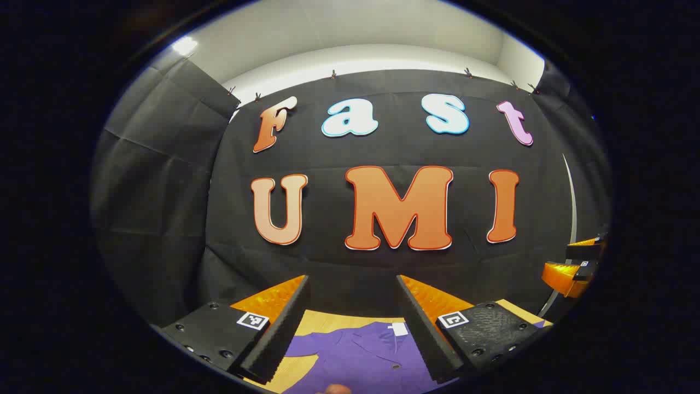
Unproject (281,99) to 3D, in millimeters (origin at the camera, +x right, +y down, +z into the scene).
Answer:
(-383, -660, 784)

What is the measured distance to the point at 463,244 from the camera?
54.1 centimetres

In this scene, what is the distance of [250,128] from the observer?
80.1 centimetres

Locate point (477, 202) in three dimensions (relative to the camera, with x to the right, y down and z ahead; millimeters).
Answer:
(457, 1, 506)

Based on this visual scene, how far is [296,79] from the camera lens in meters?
0.863

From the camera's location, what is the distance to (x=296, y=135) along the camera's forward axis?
2.370 feet

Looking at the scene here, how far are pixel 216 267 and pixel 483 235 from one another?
1.271m

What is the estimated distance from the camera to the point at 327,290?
26.02 inches

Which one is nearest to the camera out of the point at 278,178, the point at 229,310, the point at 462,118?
the point at 229,310

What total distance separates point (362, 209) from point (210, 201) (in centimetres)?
83.4

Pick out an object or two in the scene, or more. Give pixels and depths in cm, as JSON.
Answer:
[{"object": "booth wall", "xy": [383, 274], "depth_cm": 60.4}]

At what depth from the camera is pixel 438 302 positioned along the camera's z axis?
3.51 inches

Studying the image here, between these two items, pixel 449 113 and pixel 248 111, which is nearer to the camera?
pixel 449 113

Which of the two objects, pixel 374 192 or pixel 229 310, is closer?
pixel 229 310

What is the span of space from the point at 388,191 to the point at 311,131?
0.451m

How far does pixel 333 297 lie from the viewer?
65.9cm

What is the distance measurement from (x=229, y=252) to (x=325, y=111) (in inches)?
36.96

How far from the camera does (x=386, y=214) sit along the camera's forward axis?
1.933 feet
